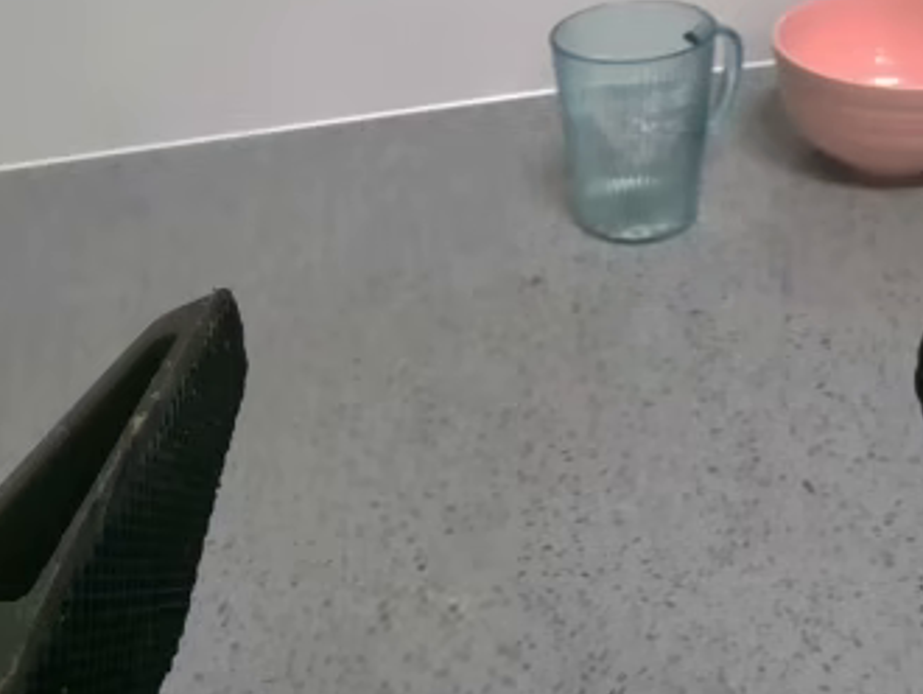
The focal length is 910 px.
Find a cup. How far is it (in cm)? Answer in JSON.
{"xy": [644, 113], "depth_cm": 44.7}
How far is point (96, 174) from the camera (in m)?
0.65
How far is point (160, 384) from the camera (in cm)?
9.8
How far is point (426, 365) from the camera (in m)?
0.45
